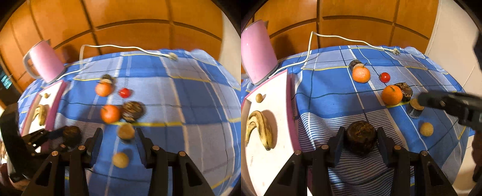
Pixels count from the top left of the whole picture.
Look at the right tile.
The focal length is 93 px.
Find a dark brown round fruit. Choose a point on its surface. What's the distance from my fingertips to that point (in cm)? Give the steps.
Where the fingertips would meet: pixel (360, 129), depth ~ 13.1 cm
Dark brown round fruit: pixel (360, 135), depth ~ 10.0 cm
Forward = object depth - fingertip depth = 10.0 - 13.1 = -3.1 cm
Right of the fingertips ~ 0.0 cm
Down from the fingertips ~ 0.0 cm
Straight-line distance = sqrt(forward**2 + right**2 + down**2) = sqrt((-3.1)**2 + 0.0**2 + 0.0**2) = 3.1 cm
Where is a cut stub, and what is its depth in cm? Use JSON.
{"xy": [414, 108], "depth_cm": 14.6}
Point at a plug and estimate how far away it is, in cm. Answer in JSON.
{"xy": [396, 52], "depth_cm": 37.1}
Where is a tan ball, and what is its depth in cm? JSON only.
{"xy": [426, 129], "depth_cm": 12.4}
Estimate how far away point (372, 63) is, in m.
0.279
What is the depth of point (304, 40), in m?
0.294
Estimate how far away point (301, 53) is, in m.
0.311
